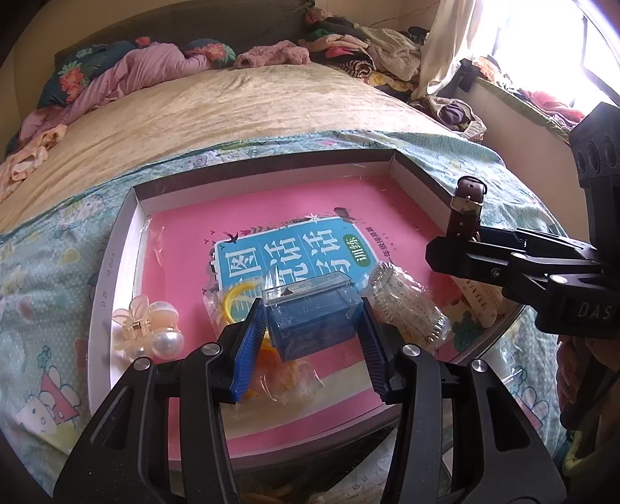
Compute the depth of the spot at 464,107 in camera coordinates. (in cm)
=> Somewhere near 109.6 cm.
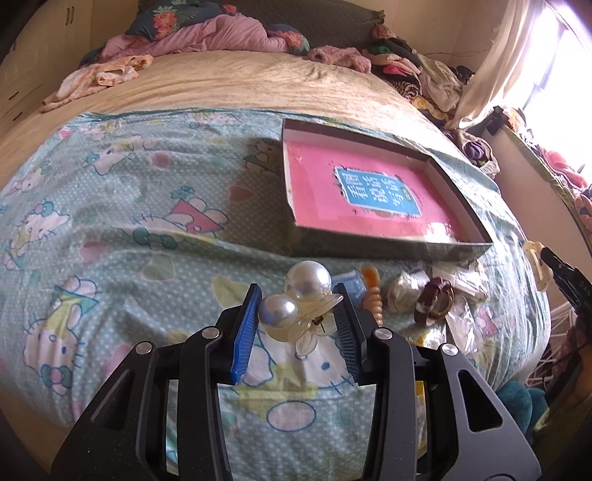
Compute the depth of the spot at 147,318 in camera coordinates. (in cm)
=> Somewhere near 14.0 cm.
